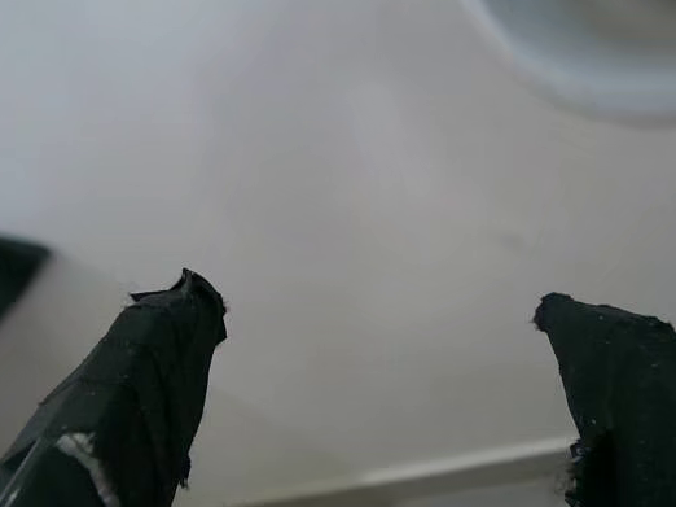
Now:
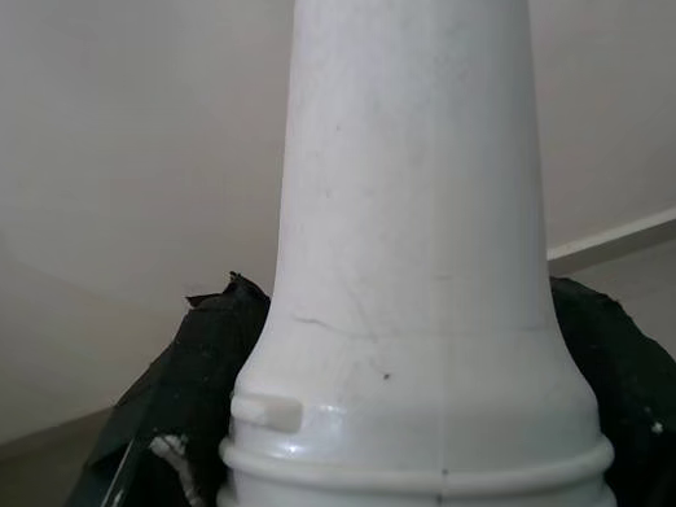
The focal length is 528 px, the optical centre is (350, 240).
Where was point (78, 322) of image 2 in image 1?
hidden
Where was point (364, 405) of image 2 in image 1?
out of view
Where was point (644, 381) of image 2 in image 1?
on the gripper
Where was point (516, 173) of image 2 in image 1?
moved
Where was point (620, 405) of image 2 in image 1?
on the gripper
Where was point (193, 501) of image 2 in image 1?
on the gripper
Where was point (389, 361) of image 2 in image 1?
out of view
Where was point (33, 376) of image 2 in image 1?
hidden
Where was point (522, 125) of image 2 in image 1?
moved
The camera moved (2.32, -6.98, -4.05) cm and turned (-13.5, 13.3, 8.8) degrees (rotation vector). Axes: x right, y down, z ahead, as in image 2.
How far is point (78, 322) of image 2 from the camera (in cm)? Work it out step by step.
Same point in image 1: hidden, so can't triangulate
Estimated depth: about 78.7 cm
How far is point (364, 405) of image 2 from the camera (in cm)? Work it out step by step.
Same point in image 1: out of view, so can't triangulate
Estimated depth: about 5.7 cm
